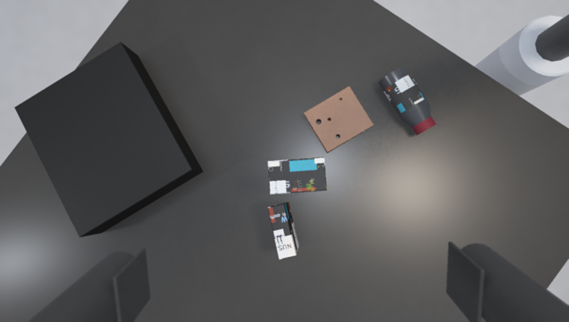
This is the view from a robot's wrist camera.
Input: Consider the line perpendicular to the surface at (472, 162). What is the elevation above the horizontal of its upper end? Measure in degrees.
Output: 90 degrees.
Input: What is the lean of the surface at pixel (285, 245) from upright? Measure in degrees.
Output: 90 degrees.
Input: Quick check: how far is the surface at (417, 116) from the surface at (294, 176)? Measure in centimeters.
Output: 24 cm.
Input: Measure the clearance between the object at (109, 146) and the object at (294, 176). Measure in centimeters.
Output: 12 cm.
